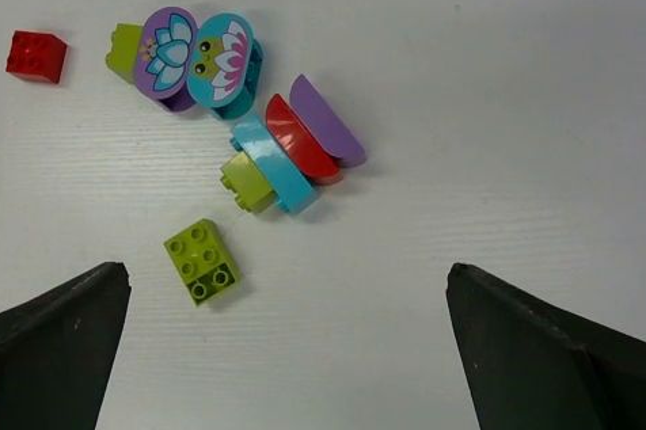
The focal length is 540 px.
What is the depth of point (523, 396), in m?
0.10
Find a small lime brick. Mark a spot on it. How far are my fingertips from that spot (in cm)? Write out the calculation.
Where the fingertips would meet: pixel (284, 274), depth ~ 14.9 cm
Small lime brick: pixel (202, 262), depth ~ 33.6 cm
Ahead = object depth - fingertip depth = 33.6 - 14.9 = 18.7 cm
Right of the fingertips ~ -5.1 cm
Down from the fingertips ~ 1.8 cm
Straight-line distance = sqrt(ahead**2 + right**2 + down**2) = sqrt(18.7**2 + (-5.1)**2 + 1.8**2) = 19.5 cm
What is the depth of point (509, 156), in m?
0.33
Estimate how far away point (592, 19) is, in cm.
33.2
